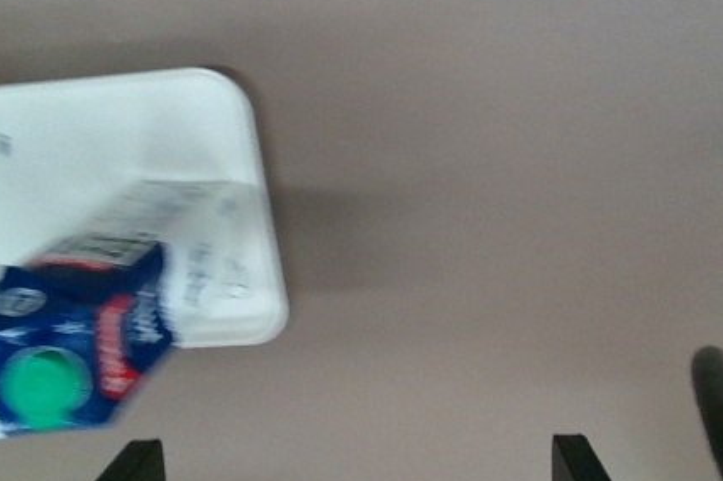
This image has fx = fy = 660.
**The green cap less wide than 77 mm? Answer yes or no.**
Yes

